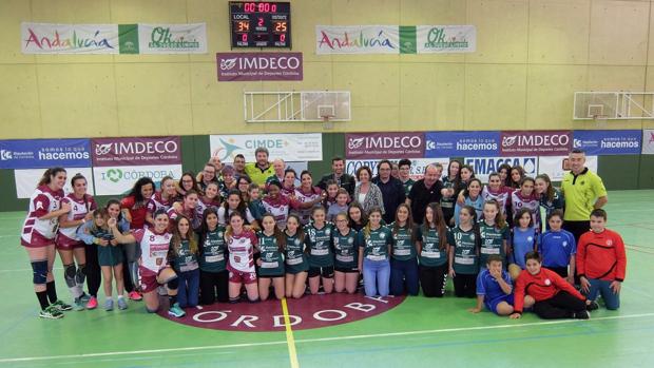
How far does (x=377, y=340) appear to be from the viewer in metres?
4.64

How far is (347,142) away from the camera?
14188 millimetres

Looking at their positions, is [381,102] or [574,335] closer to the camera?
[574,335]

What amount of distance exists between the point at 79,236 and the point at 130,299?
1.15m

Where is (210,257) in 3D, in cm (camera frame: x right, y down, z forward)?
(-154, 97, 576)

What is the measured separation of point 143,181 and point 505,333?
4.88 m

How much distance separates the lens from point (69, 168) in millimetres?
13023

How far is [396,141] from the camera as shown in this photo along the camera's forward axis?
1431cm

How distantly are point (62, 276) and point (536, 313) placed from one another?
23.5 feet

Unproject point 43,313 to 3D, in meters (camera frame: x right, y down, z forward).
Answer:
(-3.52, 1.61, 5.43)

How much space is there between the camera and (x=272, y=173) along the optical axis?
7.68 meters

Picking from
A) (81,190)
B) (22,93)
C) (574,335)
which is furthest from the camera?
(22,93)

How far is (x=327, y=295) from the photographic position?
607 cm

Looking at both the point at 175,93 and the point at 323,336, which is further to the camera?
the point at 175,93

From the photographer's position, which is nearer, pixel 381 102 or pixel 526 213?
pixel 526 213

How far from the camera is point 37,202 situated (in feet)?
17.2

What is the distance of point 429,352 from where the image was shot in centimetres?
433

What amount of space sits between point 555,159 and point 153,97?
13432 millimetres

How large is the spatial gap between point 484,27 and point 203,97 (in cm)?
947

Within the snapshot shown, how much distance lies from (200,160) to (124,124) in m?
2.49

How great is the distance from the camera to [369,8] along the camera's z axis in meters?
13.9

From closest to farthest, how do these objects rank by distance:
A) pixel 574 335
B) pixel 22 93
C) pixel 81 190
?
pixel 574 335
pixel 81 190
pixel 22 93

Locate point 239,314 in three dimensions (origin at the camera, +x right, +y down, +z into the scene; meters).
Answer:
(-1.08, 1.62, 5.41)
